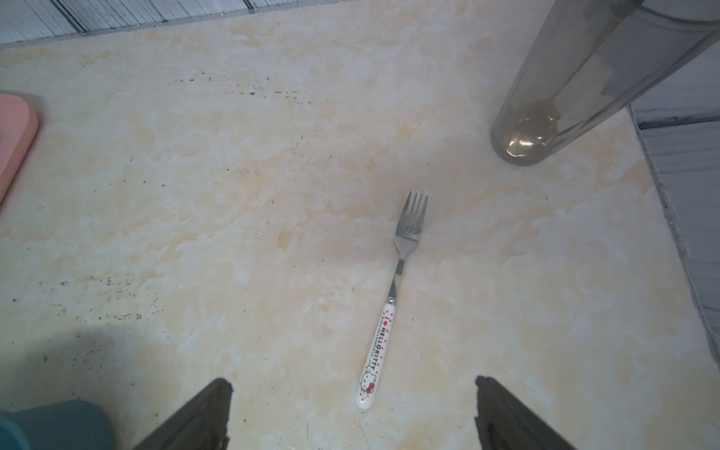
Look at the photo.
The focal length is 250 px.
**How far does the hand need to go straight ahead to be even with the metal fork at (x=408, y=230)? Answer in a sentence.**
In the pointing direction, the distance still to close between the jaws and the metal fork is 156 millimeters.

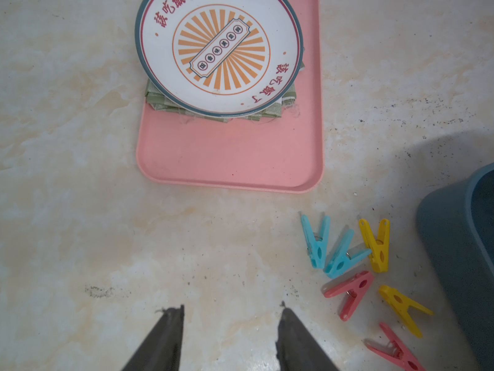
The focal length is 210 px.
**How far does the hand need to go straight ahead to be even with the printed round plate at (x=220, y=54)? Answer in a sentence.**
In the pointing direction, the distance still to close between the jaws and the printed round plate is 243 millimeters.

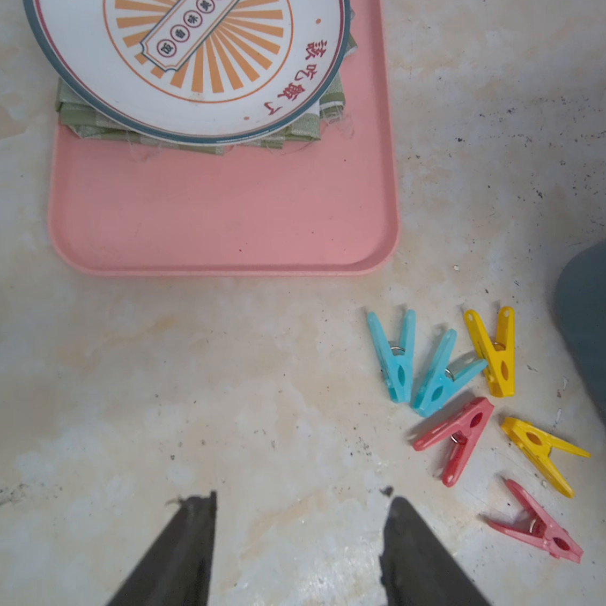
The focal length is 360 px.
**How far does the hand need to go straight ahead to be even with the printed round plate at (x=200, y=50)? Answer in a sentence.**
In the pointing direction, the distance still to close between the jaws and the printed round plate is 218 millimeters.

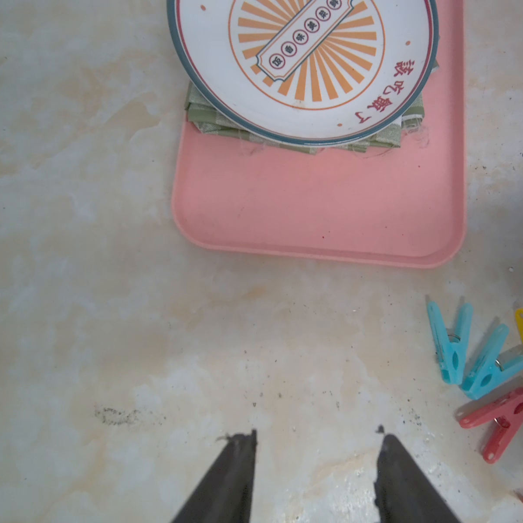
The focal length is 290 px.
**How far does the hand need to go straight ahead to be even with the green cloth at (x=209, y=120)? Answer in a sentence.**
In the pointing direction, the distance still to close between the jaws and the green cloth is 179 millimeters.

